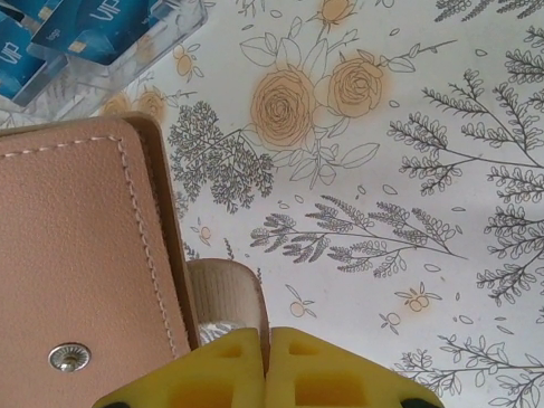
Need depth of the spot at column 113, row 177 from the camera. 0.080 m.
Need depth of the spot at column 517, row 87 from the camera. 0.158 m.
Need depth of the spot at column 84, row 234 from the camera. 0.084 m.
